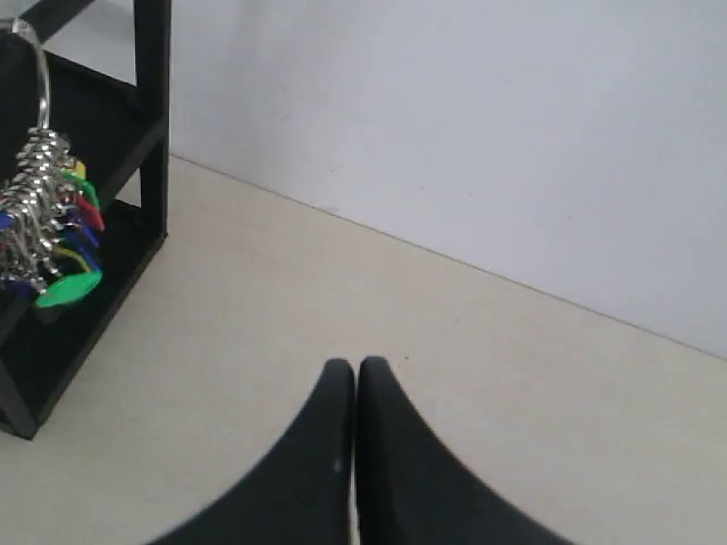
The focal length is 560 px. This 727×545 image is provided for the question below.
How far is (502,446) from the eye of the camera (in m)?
0.55

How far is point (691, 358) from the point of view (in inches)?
27.11

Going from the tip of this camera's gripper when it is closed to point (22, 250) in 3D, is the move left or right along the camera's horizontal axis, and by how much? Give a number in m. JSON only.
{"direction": "left", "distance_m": 0.170}

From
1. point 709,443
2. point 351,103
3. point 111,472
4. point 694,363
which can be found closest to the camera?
point 111,472

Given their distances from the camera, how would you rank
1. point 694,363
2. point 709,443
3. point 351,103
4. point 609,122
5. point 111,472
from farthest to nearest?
point 694,363 → point 709,443 → point 351,103 → point 609,122 → point 111,472

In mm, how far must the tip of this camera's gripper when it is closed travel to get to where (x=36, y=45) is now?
232

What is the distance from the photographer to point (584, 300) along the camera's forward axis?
68.0 centimetres

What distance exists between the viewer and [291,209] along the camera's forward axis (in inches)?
25.75

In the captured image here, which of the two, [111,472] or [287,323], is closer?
[111,472]

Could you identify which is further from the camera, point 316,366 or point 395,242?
point 395,242

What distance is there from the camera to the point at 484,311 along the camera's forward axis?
2.113ft

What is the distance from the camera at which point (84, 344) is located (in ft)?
1.58

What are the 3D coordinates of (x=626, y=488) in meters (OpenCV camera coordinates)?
(0.264, 0.239, 0.565)

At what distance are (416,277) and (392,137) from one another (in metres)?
0.17

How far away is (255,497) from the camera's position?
0.07 metres

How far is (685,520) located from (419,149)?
0.46 meters

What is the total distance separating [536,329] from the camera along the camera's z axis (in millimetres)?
650

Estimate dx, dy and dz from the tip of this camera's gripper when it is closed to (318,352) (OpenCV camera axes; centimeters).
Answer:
(-4.3, 7.1, 43.9)

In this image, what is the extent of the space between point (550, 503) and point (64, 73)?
0.56m

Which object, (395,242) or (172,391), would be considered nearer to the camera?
(172,391)

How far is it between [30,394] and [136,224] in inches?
7.37

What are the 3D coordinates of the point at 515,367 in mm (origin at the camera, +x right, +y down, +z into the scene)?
(167, 128, 612)

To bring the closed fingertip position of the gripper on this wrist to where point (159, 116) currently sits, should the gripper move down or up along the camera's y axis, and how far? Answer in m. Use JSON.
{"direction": "up", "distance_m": 0.134}

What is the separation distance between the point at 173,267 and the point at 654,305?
541 millimetres

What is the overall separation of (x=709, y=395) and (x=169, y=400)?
0.60 m

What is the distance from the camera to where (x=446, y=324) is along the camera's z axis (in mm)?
621

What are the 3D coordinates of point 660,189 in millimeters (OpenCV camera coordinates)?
(278, -57, 527)
